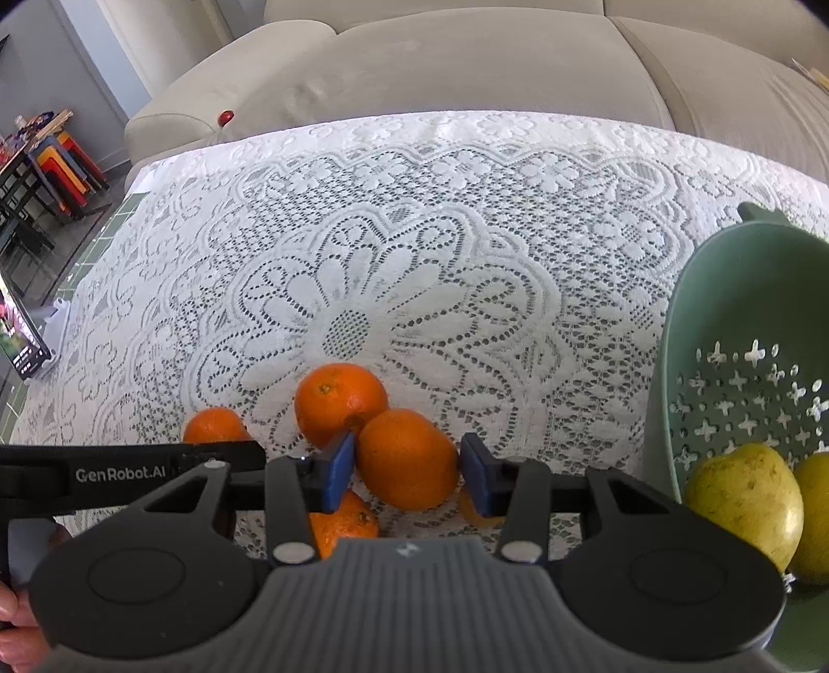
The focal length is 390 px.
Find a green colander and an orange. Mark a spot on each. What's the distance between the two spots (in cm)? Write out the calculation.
Green colander: pixel (741, 372), depth ~ 16.6 cm
Orange: pixel (407, 461), depth ~ 13.3 cm
Gap in the image plane ~ 19.8 cm
Depth gap = 16.6 - 13.3 = 3.3 cm
Total distance = sqrt(gap in the image plane**2 + depth gap**2) = sqrt(19.8**2 + 3.3**2) = 20.1 cm
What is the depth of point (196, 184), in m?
0.426
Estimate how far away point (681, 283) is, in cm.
11.3
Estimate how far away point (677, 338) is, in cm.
14.3
